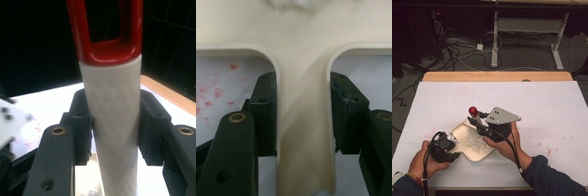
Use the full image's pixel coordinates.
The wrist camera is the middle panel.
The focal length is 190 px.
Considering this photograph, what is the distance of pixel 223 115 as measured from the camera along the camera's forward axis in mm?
106

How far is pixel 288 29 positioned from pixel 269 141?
0.059 meters

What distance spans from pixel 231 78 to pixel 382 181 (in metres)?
0.088

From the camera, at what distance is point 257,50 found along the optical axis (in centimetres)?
8.5

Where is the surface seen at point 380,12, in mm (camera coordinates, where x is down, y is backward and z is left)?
(-45, -102, -46)

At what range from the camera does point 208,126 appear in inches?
4.15

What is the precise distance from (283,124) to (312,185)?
0.105 feet

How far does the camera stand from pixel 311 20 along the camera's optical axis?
0.100 meters

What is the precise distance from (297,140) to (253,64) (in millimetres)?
47

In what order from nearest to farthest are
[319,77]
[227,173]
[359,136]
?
[227,173] → [359,136] → [319,77]

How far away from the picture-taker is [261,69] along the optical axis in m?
0.102

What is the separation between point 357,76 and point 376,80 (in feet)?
0.040

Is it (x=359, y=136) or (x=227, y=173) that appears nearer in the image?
(x=227, y=173)

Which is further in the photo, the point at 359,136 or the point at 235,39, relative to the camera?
the point at 235,39

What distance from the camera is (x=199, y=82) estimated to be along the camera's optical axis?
10.8 centimetres

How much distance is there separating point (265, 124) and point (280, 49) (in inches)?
1.74

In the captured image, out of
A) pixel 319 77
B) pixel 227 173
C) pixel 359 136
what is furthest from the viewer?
pixel 319 77

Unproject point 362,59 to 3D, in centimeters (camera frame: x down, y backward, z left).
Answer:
(-2.1, -10.5, -3.7)

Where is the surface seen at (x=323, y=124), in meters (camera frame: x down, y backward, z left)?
(0.013, -0.090, -0.014)

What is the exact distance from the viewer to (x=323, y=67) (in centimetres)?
9.4

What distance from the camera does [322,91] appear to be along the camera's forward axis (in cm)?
9.2

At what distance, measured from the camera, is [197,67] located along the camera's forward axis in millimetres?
108
